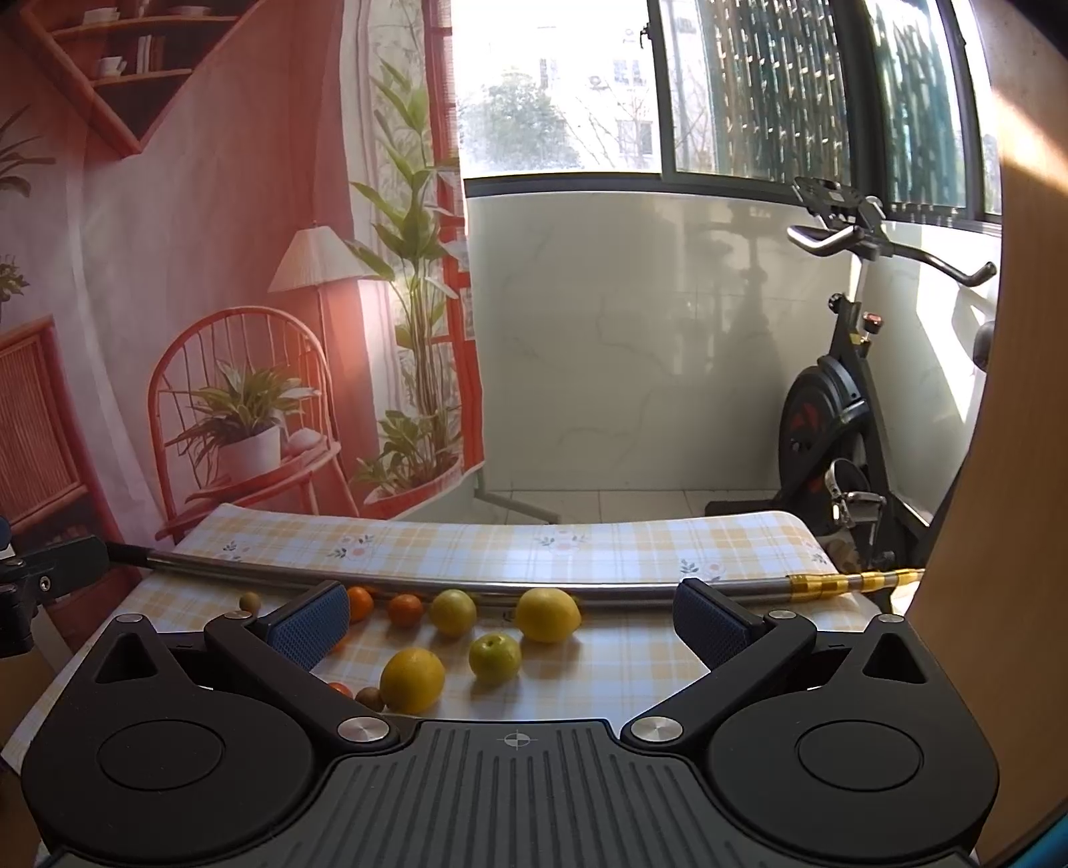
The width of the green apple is 4.8 centimetres.
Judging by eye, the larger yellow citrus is 38.3 centimetres from the camera.
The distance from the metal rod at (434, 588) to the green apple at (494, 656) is 13.1 centimetres.
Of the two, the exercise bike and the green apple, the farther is the exercise bike.
